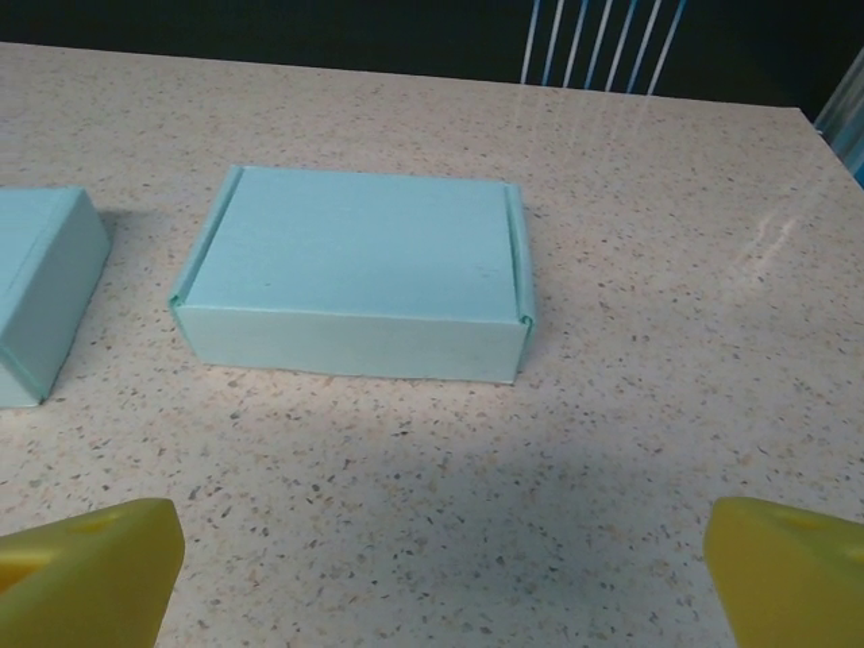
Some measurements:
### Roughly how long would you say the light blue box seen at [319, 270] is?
15.2 centimeters.

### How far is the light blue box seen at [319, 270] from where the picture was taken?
23.3 centimeters.

